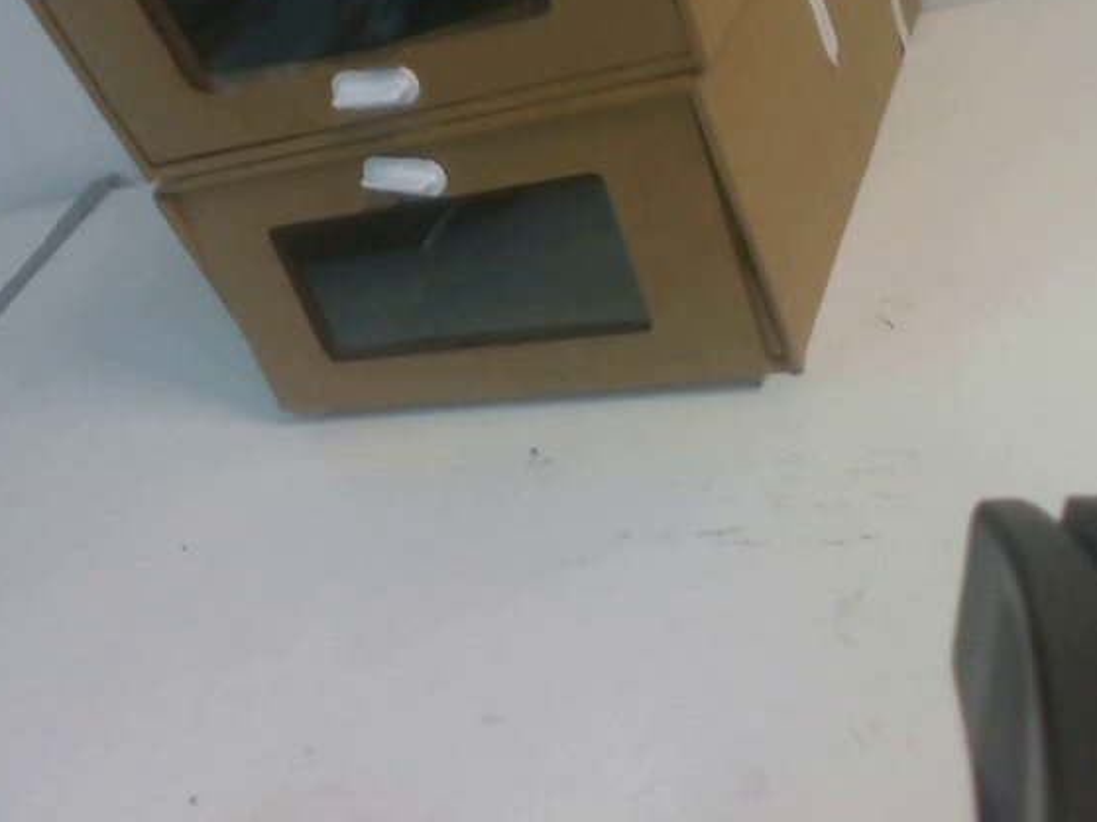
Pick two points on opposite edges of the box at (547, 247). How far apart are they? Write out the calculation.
True span: about 37.1 cm
Opposite edges: (269, 375), (889, 90)
Apparent span = sqrt((889 - 269)^2 + (375 - 90)^2) = 682 px
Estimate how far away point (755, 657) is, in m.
0.40
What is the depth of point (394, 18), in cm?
46.5
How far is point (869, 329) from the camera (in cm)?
52.0
